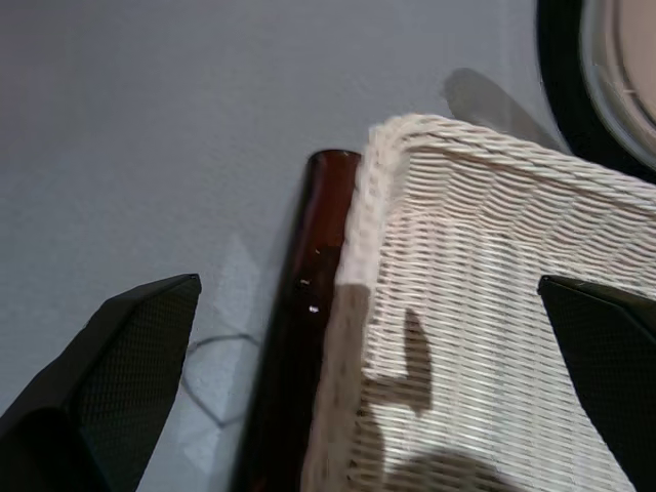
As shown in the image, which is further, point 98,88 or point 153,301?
point 98,88

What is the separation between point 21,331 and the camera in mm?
550

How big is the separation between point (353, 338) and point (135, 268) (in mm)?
508

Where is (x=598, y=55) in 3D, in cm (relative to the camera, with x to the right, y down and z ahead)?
(22.3, -16.0, 32.4)

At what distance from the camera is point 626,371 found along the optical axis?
2.91 inches

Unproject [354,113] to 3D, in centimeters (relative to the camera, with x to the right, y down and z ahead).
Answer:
(4.9, -23.8, 69.5)

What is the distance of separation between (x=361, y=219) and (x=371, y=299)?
3.8cm

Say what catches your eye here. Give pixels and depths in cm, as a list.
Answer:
- dark brown handle (301, 329): 22.8 cm

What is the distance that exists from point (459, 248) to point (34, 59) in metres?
0.829

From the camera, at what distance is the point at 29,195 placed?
2.027 ft

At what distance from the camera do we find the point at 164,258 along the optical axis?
23.53 inches

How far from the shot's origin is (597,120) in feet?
1.145

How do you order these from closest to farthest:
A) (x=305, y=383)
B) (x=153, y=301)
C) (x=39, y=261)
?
(x=153, y=301) → (x=305, y=383) → (x=39, y=261)

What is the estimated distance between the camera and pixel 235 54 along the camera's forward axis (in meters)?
0.729

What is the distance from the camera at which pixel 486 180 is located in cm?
23.1

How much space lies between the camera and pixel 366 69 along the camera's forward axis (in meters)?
0.730

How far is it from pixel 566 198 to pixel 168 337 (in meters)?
0.229

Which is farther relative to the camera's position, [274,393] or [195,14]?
[195,14]
